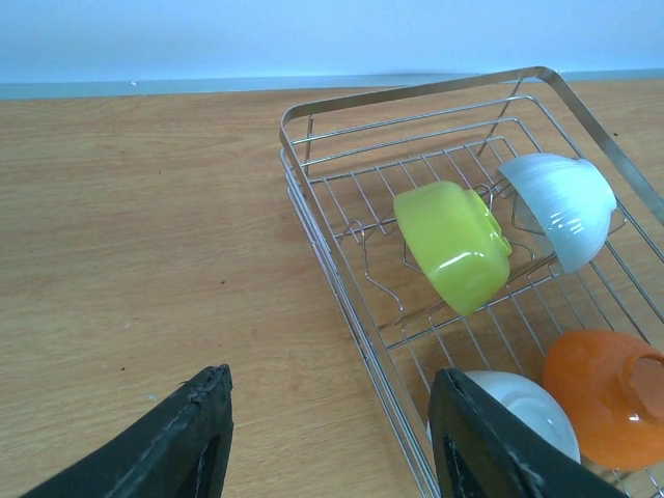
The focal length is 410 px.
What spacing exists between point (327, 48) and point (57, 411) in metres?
0.440

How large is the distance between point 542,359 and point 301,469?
9.82 inches

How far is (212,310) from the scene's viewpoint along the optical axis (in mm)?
343

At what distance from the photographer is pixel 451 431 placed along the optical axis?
0.276ft

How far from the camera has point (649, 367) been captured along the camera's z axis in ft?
1.038

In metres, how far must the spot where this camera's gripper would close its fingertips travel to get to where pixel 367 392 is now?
0.263

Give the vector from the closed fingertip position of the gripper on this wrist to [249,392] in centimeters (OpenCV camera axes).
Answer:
(-6.3, 8.2, 22.5)

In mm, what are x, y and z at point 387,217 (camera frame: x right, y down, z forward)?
(62, -30, 426)

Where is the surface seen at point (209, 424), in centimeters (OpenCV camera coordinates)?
(-2.5, 3.7, 8.4)

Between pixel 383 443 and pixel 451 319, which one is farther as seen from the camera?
pixel 451 319

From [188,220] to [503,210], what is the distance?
1.123ft

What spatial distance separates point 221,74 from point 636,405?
19.76 inches

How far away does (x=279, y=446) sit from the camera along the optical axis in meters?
0.308

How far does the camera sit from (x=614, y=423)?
304mm

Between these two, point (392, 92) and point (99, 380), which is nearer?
point (99, 380)

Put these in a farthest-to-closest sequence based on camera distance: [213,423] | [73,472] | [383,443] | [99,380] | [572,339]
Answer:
[572,339] > [383,443] > [99,380] > [213,423] > [73,472]

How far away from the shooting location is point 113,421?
11.51 inches

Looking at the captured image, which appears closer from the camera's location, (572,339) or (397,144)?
(572,339)

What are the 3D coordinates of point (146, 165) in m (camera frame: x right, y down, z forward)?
(-0.176, -0.078, 0.390)

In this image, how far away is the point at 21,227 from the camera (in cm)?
33.9

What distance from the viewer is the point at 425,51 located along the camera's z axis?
51.6 cm

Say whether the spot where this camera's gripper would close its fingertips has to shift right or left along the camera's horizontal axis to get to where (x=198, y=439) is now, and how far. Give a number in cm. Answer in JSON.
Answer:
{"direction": "left", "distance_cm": 2.6}

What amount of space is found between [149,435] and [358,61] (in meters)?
0.515

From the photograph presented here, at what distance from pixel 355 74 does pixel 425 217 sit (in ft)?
0.983

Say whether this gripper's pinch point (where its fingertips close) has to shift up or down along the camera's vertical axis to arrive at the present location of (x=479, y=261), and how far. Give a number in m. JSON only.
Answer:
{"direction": "up", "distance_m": 0.023}

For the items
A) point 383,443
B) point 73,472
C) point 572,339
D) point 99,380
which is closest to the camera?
point 73,472

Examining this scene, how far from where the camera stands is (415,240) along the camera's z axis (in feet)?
0.947
